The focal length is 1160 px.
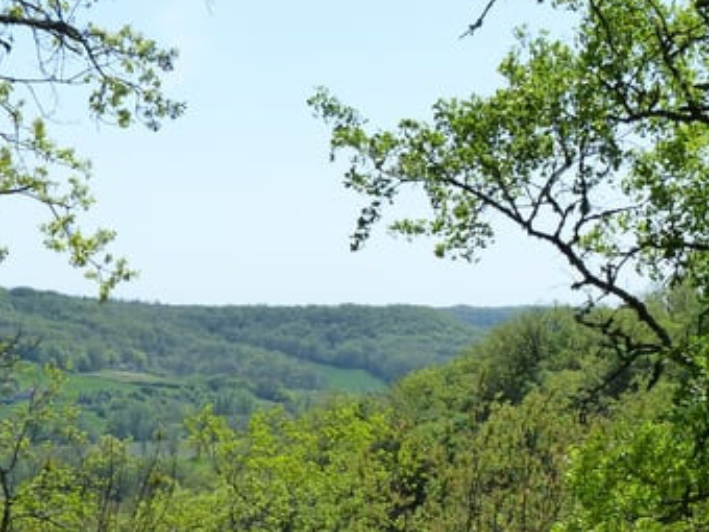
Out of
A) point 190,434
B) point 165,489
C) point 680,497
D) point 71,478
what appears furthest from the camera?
point 190,434

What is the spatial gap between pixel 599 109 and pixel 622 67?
41 cm

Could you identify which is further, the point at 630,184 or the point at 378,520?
the point at 378,520

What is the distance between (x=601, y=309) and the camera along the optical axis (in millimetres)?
10830

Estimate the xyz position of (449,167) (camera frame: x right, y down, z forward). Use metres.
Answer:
(0.83, -0.85, 10.11)

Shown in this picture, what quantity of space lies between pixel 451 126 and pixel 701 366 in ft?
11.7

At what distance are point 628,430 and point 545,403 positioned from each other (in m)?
13.1

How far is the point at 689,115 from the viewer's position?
7.78 m

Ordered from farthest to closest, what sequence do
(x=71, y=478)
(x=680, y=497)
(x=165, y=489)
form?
(x=71, y=478) > (x=165, y=489) > (x=680, y=497)

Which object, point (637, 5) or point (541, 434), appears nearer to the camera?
point (637, 5)

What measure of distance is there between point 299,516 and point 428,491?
4.81 metres

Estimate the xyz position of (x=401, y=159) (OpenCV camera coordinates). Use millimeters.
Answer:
(421, -928, 10245)

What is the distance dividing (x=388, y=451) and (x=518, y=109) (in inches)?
664

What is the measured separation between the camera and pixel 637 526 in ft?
29.1

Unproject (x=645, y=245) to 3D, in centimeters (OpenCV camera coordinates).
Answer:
(219, -16, 857)

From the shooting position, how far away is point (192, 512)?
2483cm

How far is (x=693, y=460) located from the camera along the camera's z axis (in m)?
7.36

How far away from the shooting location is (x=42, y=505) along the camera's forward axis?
60.4 feet

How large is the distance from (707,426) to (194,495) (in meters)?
22.9

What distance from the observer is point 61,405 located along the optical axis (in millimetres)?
18464

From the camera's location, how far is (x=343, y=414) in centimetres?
2675

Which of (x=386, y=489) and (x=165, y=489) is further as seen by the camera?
(x=386, y=489)

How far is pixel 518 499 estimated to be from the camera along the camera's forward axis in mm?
18440
